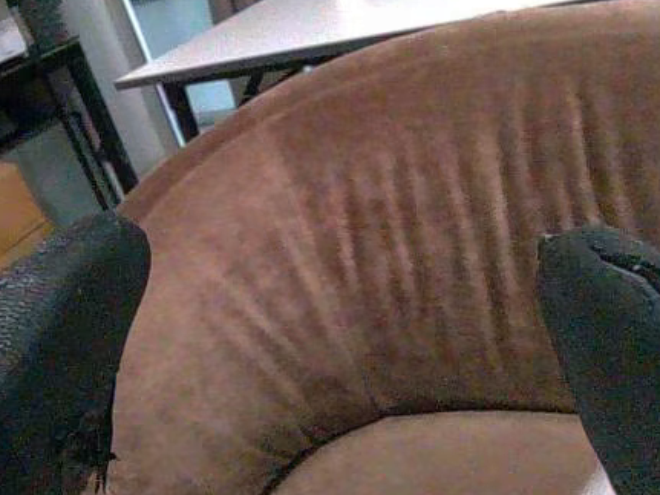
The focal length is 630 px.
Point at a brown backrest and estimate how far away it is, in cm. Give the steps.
Pixel: (343, 235)
Endpoints: (352, 56), (480, 407)
Apparent span = √((480 - 352)² + (407 - 56)²) = 374 px
Physical span ≈ 38.9 cm
Depth = focal length × physical span / apparent span = 630 × 38.9 / 374 = 65.5 cm
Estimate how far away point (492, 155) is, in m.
0.578
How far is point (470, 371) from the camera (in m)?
0.619
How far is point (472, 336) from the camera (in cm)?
60.6
